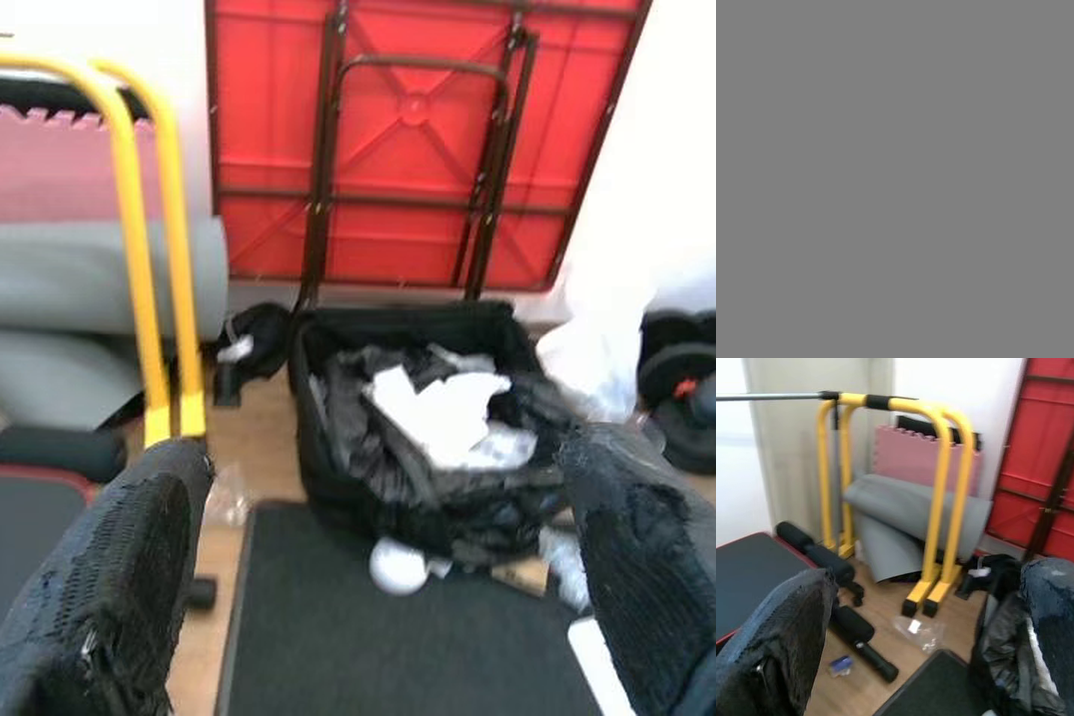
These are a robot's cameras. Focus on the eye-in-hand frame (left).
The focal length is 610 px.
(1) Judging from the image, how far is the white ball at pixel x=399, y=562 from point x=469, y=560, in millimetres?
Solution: 131mm
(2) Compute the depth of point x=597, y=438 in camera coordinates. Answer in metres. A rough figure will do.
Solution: 0.09m
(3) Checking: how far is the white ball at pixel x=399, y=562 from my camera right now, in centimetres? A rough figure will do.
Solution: 104cm
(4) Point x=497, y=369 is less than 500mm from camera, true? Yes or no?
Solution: no
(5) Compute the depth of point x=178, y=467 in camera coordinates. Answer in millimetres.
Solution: 90mm
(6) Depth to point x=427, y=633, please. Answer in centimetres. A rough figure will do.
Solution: 100cm
